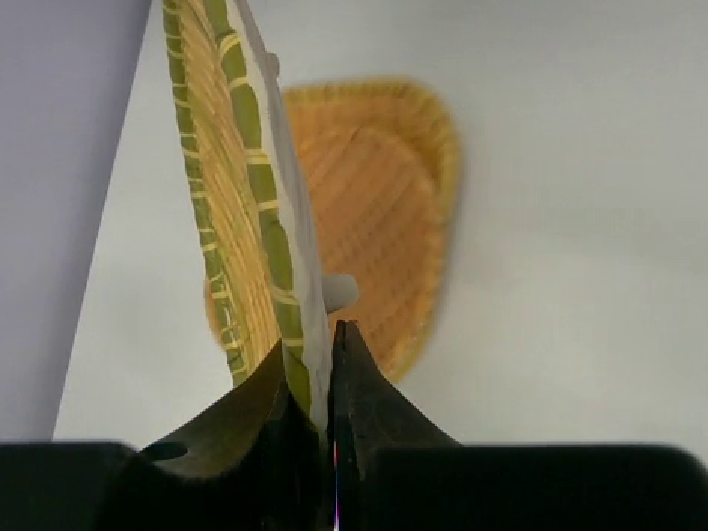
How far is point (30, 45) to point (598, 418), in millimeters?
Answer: about 565 millimetres
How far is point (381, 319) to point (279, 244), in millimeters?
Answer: about 237 millimetres
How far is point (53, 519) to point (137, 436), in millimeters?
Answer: about 510 millimetres
